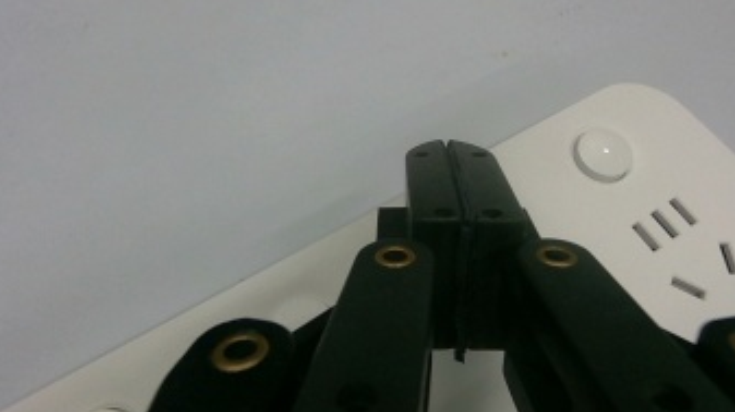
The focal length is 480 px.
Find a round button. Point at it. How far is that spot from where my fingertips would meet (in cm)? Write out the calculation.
Where the fingertips would meet: at (454, 215), depth ≈ 11.2 cm
Round button: at (603, 155), depth ≈ 12.4 cm
Ahead = object depth - fingertip depth = 12.4 - 11.2 = 1.2 cm
Right of the fingertips ≈ 4.0 cm
Down from the fingertips ≈ -1.5 cm
Total distance = √(ahead² + right² + down²) = √(1.2² + 4.0² + (-1.5)²) = 4.4 cm
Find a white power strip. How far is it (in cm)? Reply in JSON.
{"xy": [631, 186], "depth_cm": 12.2}
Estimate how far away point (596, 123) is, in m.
0.13
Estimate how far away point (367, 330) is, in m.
0.06
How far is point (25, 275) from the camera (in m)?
0.14
